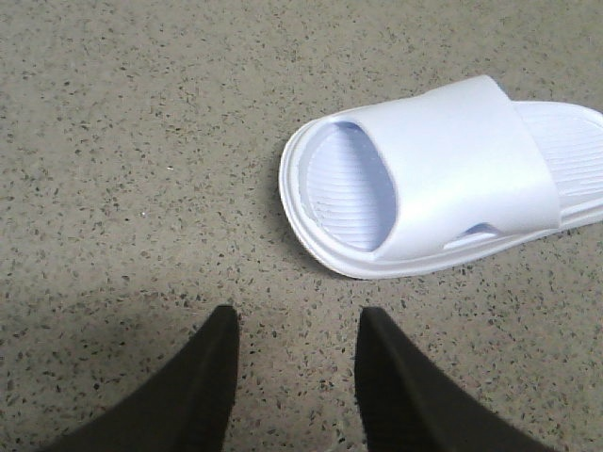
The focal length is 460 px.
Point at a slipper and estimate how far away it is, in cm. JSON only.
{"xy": [448, 176], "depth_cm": 22.0}
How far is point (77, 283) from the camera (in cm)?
20.0
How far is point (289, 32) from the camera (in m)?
0.305
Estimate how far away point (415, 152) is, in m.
0.221
